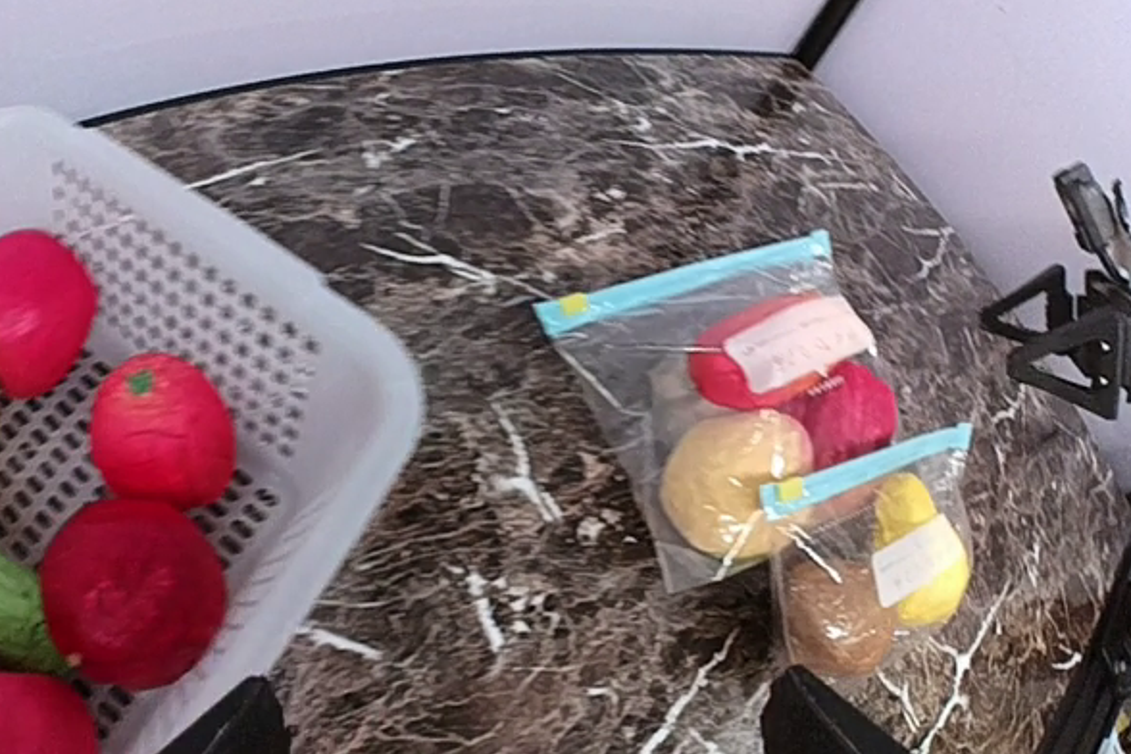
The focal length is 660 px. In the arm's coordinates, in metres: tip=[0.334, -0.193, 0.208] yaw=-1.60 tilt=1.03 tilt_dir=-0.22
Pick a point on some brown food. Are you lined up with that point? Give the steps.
Brown food: at (839, 629)
Where the gripper would land if it went straight down: (386, 734)
Error right in the image ≈ 0.194 m
Error up in the image ≈ 0.035 m
Image right, in the arm's axes = (cos(yaw), sin(yaw)) = (cos(-1.60), sin(-1.60)) = (-0.029, -1.000)
Image up, in the arm's axes = (-sin(yaw), cos(yaw)) = (1.000, -0.029)
Move = error right × image right + error up × image up = 0.194 × (-0.029, -1.000) + 0.035 × (1.000, -0.029) = (0.029, -0.195) m
Goal = tip + move = (0.334, -0.193) + (0.029, -0.195) = (0.363, -0.388) m
Distance to move = √(0.029² + (-0.195)²) = 0.197 m
Lined up (within 0.02 m)? 0.197 ≥ 0.02, so no
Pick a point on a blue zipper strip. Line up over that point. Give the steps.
Blue zipper strip: at (574, 312)
Where the gripper would land if it went straight down: (386, 734)
Error right in the image ≈ 0.069 m
Error up in the image ≈ 0.189 m
Image right, in the arm's axes = (cos(yaw), sin(yaw)) = (cos(-1.60), sin(-1.60)) = (-0.029, -1.000)
Image up, in the arm's axes = (-sin(yaw), cos(yaw)) = (1.000, -0.029)
Move = error right × image right + error up × image up = 0.069 × (-0.029, -1.000) + 0.189 × (1.000, -0.029) = (0.187, -0.074) m
Goal = tip + move = (0.334, -0.193) + (0.187, -0.074) = (0.521, -0.267) m
Distance to move = √(0.187² + (-0.074)²) = 0.201 m
Lined up before the move (within 0.02 m)? 0.201 ≥ 0.02, so no
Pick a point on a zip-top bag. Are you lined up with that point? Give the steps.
Zip-top bag: at (731, 379)
Where the gripper would land if it went straight down: (386, 734)
Error right in the image ≈ 0.142 m
Error up in the image ≈ 0.153 m
Image right, in the arm's axes = (cos(yaw), sin(yaw)) = (cos(-1.60), sin(-1.60)) = (-0.029, -1.000)
Image up, in the arm's axes = (-sin(yaw), cos(yaw)) = (1.000, -0.029)
Move = error right × image right + error up × image up = 0.142 × (-0.029, -1.000) + 0.153 × (1.000, -0.029) = (0.149, -0.146) m
Goal = tip + move = (0.334, -0.193) + (0.149, -0.146) = (0.483, -0.339) m
Distance to move = √(0.149² + (-0.146)²) = 0.209 m
Lined up (within 0.02 m)? 0.209 ≥ 0.02, so no
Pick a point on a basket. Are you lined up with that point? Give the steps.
Basket: at (318, 381)
Where the gripper would land if it went straight down: (386, 734)
Error right in the image ≈ -0.044 m
Error up in the image ≈ 0.124 m
Image right, in the arm's axes = (cos(yaw), sin(yaw)) = (cos(-1.60), sin(-1.60)) = (-0.029, -1.000)
Image up, in the arm's axes = (-sin(yaw), cos(yaw)) = (1.000, -0.029)
Move = error right × image right + error up × image up = -0.044 × (-0.029, -1.000) + 0.124 × (1.000, -0.029) = (0.125, 0.040) m
Goal = tip + move = (0.334, -0.193) + (0.125, 0.040) = (0.459, -0.153) m
Distance to move = √(0.125² + 0.040²) = 0.131 m
Lined up (within 0.02 m)? 0.131 ≥ 0.02, so no
